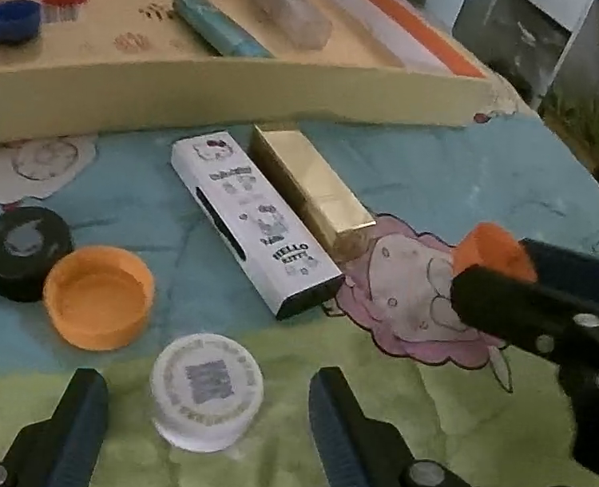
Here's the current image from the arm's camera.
direct distance the teal box @ (223,36)–the gold box @ (311,186) (centimeters)	11.9
direct distance the surface at (89,175)–the black cap @ (25,242) (centimeters)	4.5
direct distance the white cap @ (208,401)–the surface at (218,342) (centimeters)	1.7
direct distance the blue cap @ (15,20)–the white Hello Kitty box @ (255,222) (centimeters)	16.9
direct distance the surface at (455,5)–the shallow tray @ (139,98) (centimeters)	238.3
direct distance the surface at (35,136)–the surface at (444,105) (centimeters)	20.5
